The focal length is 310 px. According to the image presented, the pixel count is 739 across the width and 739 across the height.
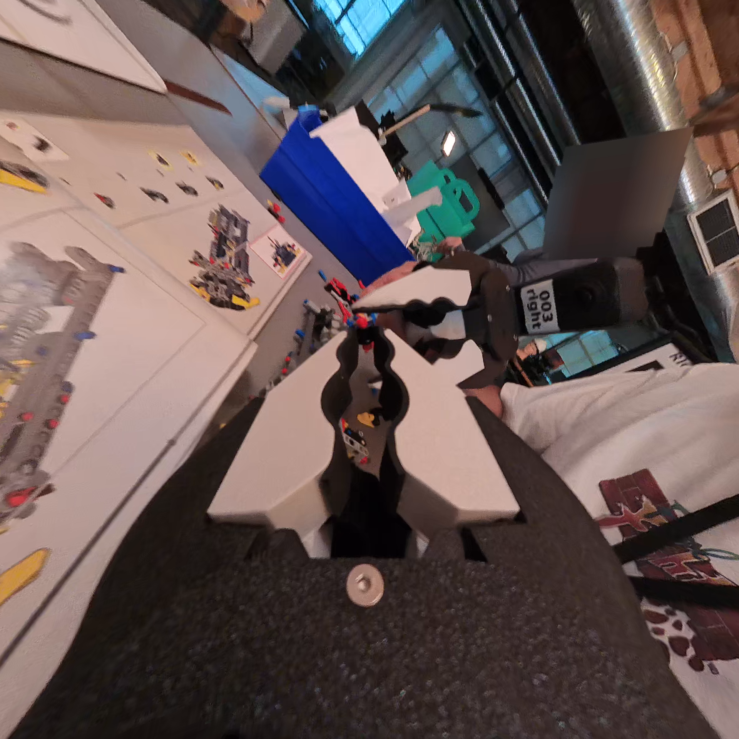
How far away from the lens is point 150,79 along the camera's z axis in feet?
1.120

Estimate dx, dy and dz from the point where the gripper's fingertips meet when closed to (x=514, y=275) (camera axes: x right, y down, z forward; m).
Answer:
(0.571, -0.358, 1.070)

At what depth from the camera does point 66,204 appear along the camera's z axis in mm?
151

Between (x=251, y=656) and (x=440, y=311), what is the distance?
0.208 metres

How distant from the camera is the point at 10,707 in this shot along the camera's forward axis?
9.2 cm

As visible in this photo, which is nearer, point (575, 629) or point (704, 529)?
point (575, 629)

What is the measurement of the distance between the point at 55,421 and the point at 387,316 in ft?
0.679

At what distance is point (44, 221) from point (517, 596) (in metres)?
0.218

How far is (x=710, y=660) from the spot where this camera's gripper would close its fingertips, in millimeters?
306

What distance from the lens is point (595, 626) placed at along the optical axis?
4.9 centimetres

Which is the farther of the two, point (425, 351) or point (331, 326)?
point (331, 326)

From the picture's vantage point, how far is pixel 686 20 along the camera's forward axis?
8.947ft

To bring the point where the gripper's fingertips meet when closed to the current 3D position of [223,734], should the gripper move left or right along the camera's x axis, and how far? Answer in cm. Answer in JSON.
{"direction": "left", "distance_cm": 1.7}

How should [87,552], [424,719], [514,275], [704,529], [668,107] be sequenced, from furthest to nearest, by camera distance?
[668,107] > [514,275] > [704,529] > [87,552] > [424,719]

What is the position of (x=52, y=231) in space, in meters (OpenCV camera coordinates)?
(-0.144, -0.063, 0.140)

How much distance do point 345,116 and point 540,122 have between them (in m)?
6.005

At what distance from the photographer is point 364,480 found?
0.259 metres

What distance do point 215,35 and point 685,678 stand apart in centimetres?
475.0

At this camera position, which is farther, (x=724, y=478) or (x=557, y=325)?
(x=724, y=478)

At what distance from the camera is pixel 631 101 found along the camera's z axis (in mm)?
2698

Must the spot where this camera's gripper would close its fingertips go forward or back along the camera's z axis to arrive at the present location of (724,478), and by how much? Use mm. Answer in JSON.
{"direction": "forward", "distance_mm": 112}

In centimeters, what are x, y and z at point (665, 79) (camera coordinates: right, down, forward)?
(239.6, -235.0, 250.9)

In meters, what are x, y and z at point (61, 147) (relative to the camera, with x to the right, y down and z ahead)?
(-0.202, -0.146, 0.204)

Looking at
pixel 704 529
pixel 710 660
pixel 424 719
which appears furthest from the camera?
pixel 704 529

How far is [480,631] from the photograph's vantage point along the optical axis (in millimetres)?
45

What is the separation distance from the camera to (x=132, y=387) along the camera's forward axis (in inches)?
5.66

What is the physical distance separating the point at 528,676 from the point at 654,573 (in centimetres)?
32.0
